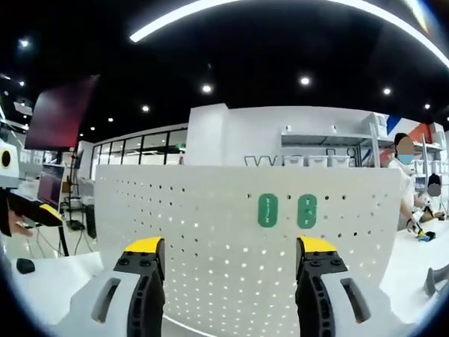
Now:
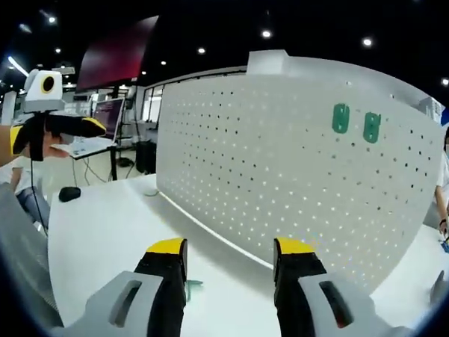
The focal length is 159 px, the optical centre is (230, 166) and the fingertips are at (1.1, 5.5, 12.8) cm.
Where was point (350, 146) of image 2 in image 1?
[282, 238]
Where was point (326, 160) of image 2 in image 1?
[255, 256]
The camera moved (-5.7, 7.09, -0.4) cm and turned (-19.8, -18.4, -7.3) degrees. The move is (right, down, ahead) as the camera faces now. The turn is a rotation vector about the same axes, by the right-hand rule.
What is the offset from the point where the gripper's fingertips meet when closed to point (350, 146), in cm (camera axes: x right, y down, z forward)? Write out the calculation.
Match in image 1: (282, 238)
Lens distortion: too large to triangulate
Depth ≈ 17.8 cm
Right of the camera ≈ 17.3 cm
Down from the camera ≈ -2.9 cm
Offset = (right, down, depth) − fingertips = (17.3, -2.9, 17.8) − (1.1, 5.5, 12.8) = (16.2, -8.4, 5.0) cm
Would the fingertips close on that exact spot? no
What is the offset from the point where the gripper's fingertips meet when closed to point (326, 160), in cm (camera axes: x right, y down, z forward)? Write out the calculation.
Match in image 1: (255, 256)
Lens distortion: too large to triangulate
Depth ≈ 20.4 cm
Right of the camera ≈ 14.4 cm
Down from the camera ≈ -0.9 cm
Offset = (right, down, depth) − fingertips = (14.4, -0.9, 20.4) − (1.1, 5.5, 12.8) = (13.3, -6.4, 7.6) cm
Would the fingertips close on that exact spot? no
